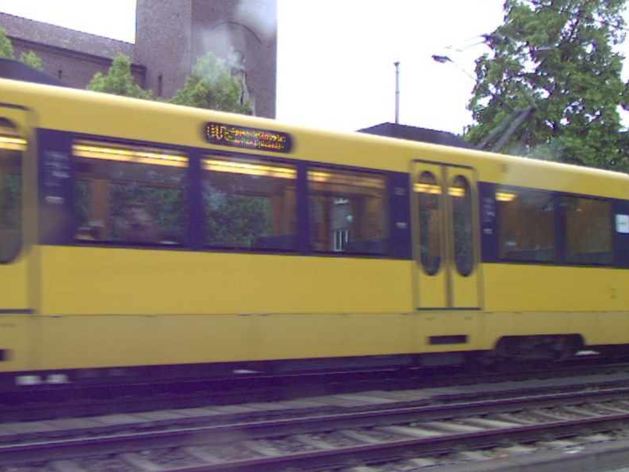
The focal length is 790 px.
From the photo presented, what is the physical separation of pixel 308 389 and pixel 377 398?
4.20 ft

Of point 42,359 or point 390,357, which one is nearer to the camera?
point 42,359

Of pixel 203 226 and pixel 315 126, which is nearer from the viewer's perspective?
pixel 203 226

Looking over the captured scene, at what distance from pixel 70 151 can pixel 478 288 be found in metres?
6.47

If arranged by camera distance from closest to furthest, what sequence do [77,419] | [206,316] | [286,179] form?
[77,419] < [206,316] < [286,179]

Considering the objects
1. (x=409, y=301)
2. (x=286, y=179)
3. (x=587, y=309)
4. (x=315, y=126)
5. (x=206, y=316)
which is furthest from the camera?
(x=587, y=309)

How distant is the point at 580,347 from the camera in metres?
15.0

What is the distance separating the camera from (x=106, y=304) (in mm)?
8404

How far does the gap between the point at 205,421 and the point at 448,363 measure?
7.86 m

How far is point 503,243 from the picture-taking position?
1323 cm

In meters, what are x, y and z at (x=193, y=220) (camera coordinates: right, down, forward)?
(-1.48, -0.18, 9.58)

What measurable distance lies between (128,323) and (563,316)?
830 centimetres

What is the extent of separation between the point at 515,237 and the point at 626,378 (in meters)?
2.92

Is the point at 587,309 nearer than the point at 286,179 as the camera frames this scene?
No

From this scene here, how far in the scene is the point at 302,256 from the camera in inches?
411

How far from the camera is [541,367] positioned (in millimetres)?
14646

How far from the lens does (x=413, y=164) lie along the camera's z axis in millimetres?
12002

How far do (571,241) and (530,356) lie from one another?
2506 mm

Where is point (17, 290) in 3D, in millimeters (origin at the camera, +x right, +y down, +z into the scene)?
(-3054, 528, 7726)

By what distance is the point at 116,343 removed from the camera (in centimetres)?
848

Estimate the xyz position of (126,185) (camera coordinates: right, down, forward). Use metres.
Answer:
(-2.10, -0.55, 8.68)

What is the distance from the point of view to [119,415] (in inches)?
321

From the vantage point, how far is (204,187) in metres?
12.5
